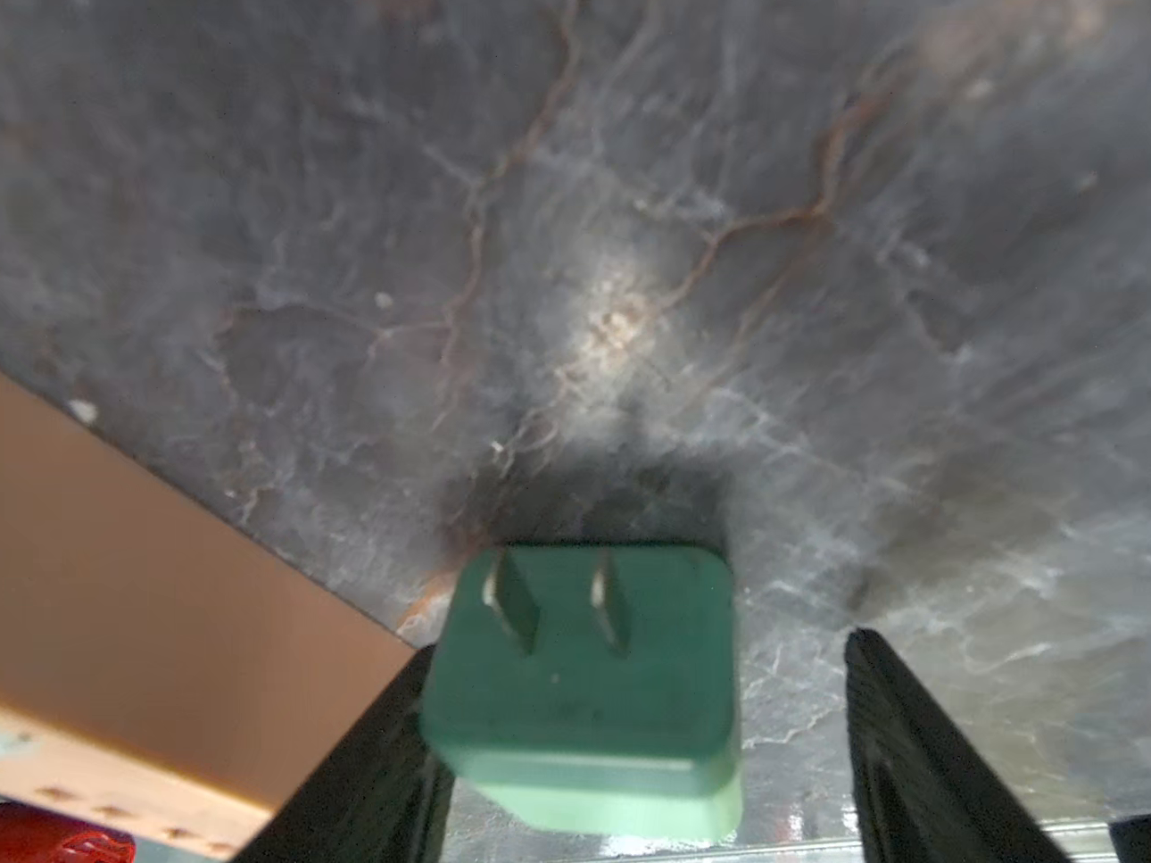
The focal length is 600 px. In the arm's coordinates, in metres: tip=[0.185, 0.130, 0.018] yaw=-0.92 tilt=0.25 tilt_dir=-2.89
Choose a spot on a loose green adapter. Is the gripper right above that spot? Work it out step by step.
Loose green adapter: pixel (592, 725)
Going straight down, the gripper lands at: (651, 695)
Offset right in the picture ~ -0.006 m
Offset up in the picture ~ 0.021 m (as if seen from straight overhead; perspective puts the point's pixel below the landing spot)
Picture right, in the arm's axes = (cos(yaw), sin(yaw)) = (cos(-0.92), sin(-0.92)) = (0.606, -0.796)
Picture up, in the arm's axes = (-sin(yaw), cos(yaw)) = (0.796, 0.606)
Move = offset right * picture right + offset up * picture up = -0.006 * (0.606, -0.796) + 0.021 * (0.796, 0.606) = (0.013, 0.018) m
Target = tip + move = (0.185, 0.130) + (0.013, 0.018) = (0.198, 0.148) m
Distance to move = sqrt(0.013**2 + 0.018**2) = 0.022 m
Lined up (within 0.02 m)? 0.022 >= 0.02, so no
